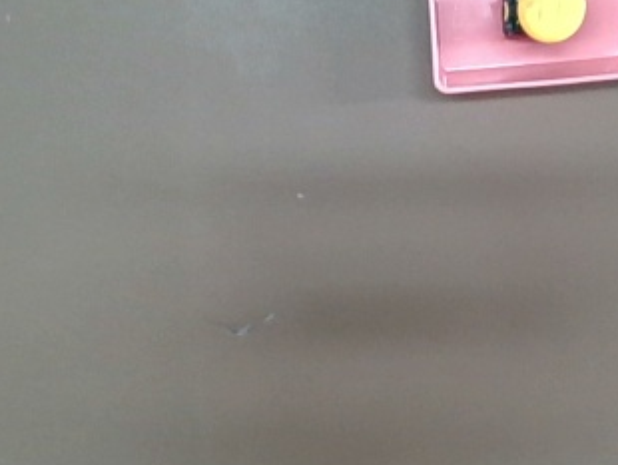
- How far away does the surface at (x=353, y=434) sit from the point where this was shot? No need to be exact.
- ~590 mm
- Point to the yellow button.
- (x=549, y=6)
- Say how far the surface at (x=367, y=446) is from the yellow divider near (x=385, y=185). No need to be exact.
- I can't see the yellow divider here.
